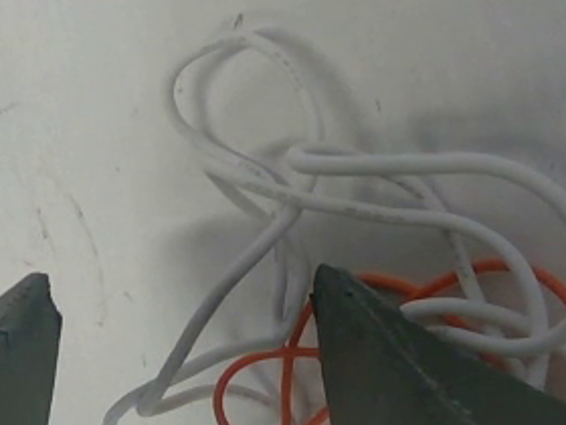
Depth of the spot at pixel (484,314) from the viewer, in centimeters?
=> 13.3
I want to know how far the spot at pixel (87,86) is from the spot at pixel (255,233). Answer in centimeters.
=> 6.1
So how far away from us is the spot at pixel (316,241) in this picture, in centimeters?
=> 15.5
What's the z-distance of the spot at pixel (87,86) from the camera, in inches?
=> 7.5
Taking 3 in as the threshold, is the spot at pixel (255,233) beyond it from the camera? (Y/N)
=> Y
